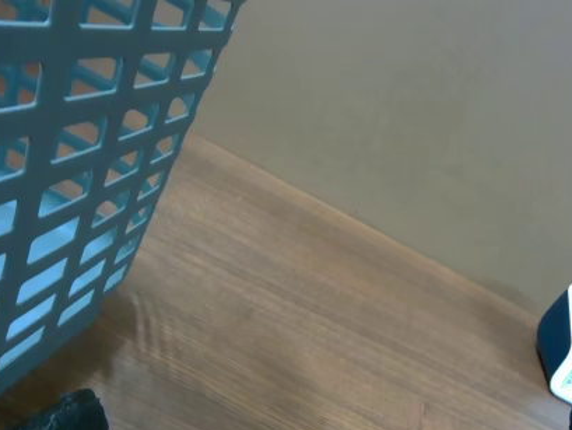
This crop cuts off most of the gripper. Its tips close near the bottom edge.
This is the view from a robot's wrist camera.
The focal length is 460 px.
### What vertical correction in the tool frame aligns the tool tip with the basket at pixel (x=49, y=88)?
5.8 centimetres up.

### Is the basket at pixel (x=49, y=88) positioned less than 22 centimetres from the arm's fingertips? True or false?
True.

